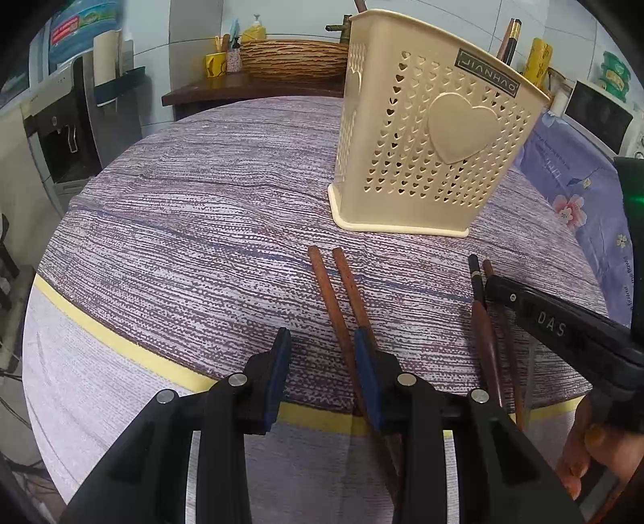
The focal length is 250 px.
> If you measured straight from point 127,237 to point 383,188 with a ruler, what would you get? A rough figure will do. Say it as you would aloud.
Twenty centimetres
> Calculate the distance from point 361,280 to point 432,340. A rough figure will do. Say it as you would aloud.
Six centimetres
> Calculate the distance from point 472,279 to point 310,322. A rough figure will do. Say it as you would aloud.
Thirteen centimetres
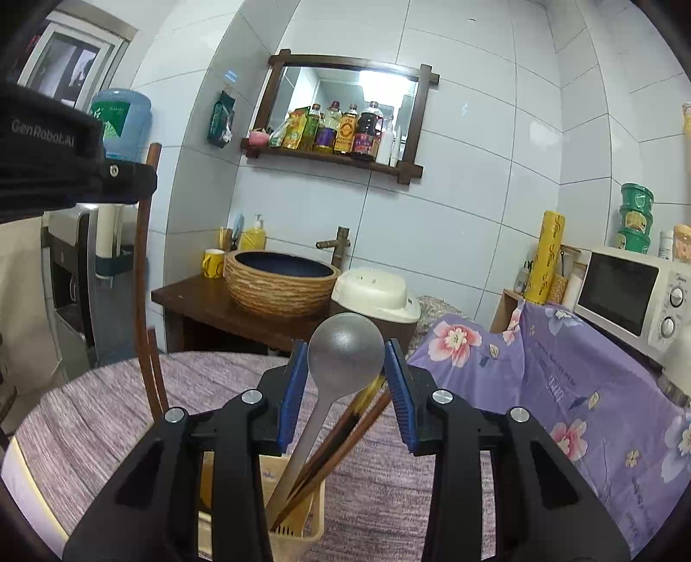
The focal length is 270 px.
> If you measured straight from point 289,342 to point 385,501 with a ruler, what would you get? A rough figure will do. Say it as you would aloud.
Forty-eight centimetres
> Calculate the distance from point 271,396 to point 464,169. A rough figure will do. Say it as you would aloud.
One hundred fourteen centimetres
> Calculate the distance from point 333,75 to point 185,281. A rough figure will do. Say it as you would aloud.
One hundred eight centimetres
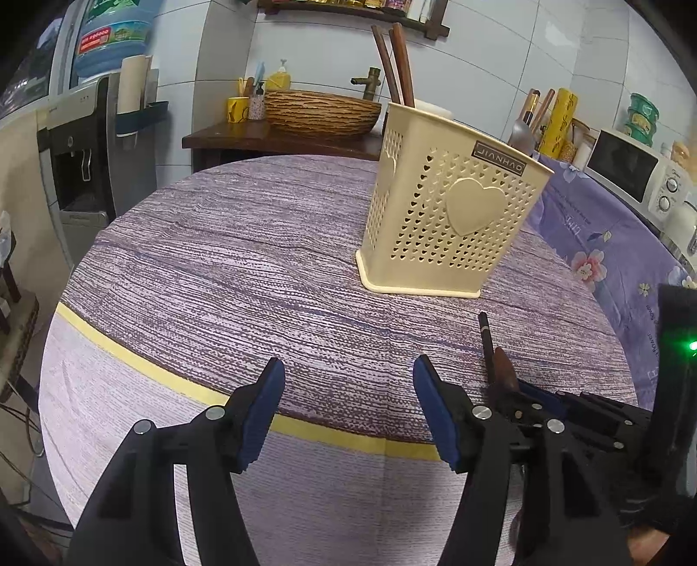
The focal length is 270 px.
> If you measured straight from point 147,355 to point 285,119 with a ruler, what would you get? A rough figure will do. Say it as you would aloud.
Seventy-four centimetres
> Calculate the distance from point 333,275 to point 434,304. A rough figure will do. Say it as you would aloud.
Ten centimetres
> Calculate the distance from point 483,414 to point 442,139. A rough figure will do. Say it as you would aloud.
Sixteen centimetres
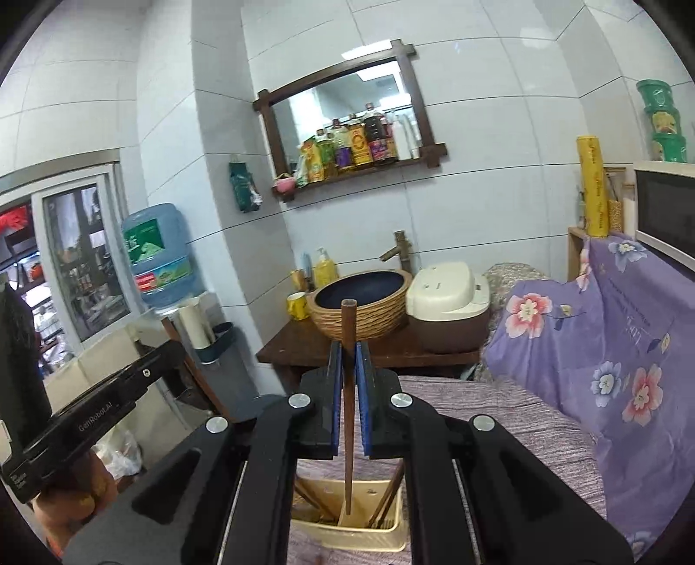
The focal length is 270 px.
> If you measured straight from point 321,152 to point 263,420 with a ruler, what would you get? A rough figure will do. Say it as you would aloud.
One hundred eight centimetres
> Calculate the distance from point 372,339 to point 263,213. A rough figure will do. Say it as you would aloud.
Seventy-one centimetres
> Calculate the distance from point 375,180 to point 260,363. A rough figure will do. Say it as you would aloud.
Ninety-one centimetres
